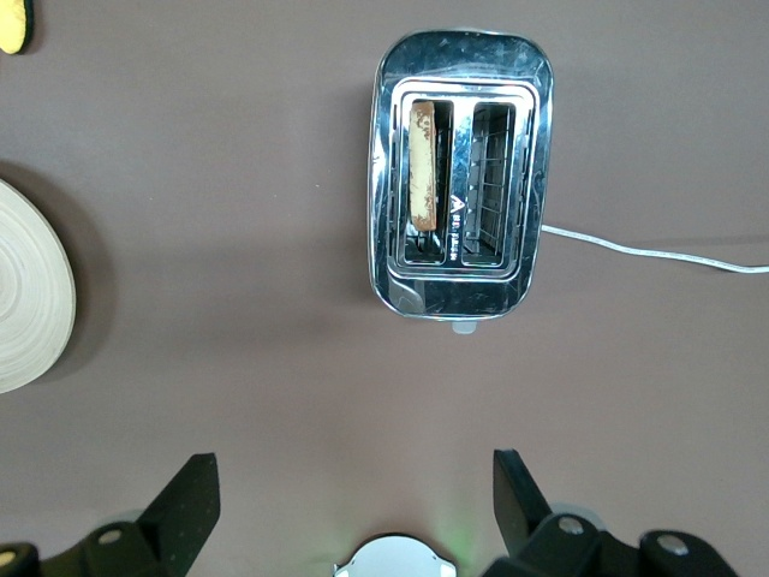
Determine the left-right offset of the toaster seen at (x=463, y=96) from the fingertips.
A. 76 millimetres to the right
B. 76 millimetres to the left
=> A
In the wrist-mounted camera's picture, how far above or below the tool's aim does the toaster appear?
A. 193 millimetres up
B. 193 millimetres down
=> A
How much further along its pointing direction must the tool tip go to reach the level of the toaster?
A. 128 millimetres
B. 242 millimetres
=> B
